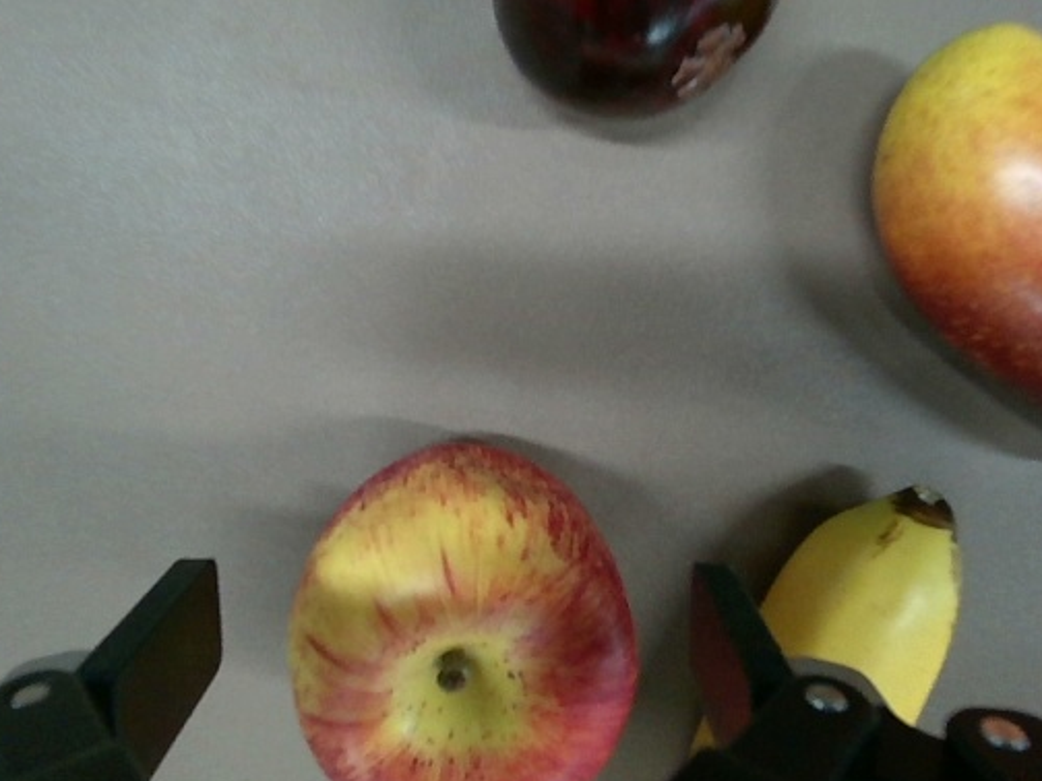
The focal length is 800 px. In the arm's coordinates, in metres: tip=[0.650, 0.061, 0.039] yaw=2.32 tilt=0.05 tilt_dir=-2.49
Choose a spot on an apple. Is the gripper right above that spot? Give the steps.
Apple: pixel (464, 616)
Where the gripper would land: (454, 607)
Error right in the picture ≈ 0.003 m
Error up in the picture ≈ 0.004 m
Picture right, in the arm's axes = (cos(yaw), sin(yaw)) = (cos(2.32), sin(2.32)) = (-0.681, 0.732)
Picture up, in the arm's axes = (-sin(yaw), cos(yaw)) = (-0.732, -0.681)
Move = error right * picture right + error up * picture up = 0.003 * (-0.681, 0.732) + 0.004 * (-0.732, -0.681) = (-0.005, -0.001) m
Goal = tip + move = (0.650, 0.061) + (-0.005, -0.001) = (0.645, 0.060) m
Length of the move = sqrt((-0.005)^2 + (-0.001)^2) = 0.005 m
Lined up (within 0.02 m)? 0.005 < 0.02, so yes
